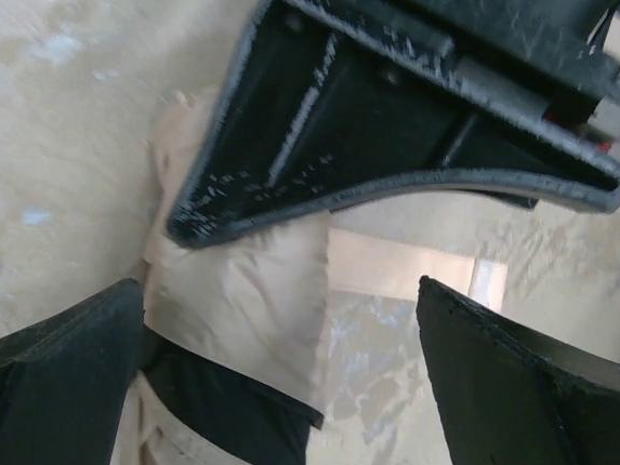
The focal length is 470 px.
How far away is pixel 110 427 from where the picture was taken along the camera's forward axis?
10.3 cm

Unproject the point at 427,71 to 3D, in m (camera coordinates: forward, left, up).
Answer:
(0.113, -0.028, 0.038)

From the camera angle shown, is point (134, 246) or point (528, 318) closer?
point (134, 246)

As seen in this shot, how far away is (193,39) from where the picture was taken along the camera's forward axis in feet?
0.604

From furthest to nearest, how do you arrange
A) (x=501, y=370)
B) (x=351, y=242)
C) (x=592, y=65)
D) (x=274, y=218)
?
(x=351, y=242)
(x=274, y=218)
(x=592, y=65)
(x=501, y=370)

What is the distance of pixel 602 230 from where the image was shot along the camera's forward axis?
341 mm

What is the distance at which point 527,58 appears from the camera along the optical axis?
11.1 cm

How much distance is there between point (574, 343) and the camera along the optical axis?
0.345 metres

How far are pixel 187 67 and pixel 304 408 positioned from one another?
0.135m

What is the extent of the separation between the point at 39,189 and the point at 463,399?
15.4 cm

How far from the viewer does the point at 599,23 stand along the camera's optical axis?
0.435 ft

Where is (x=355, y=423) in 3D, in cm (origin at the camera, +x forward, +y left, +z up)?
(25.4, -2.4, -10.3)

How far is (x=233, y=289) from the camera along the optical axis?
144 millimetres

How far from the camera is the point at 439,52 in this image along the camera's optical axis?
0.111 m

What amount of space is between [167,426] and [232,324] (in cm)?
3.8

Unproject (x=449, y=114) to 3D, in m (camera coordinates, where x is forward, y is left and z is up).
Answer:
(0.118, -0.034, 0.029)

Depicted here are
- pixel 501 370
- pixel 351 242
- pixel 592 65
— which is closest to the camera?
pixel 501 370

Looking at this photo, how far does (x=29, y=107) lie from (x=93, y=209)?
0.042 m

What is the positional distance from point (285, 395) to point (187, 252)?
0.054 m

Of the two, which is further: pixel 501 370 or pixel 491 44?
pixel 491 44

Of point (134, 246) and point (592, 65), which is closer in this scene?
point (592, 65)

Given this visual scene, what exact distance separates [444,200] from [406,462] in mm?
154

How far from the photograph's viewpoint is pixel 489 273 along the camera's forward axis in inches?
11.40
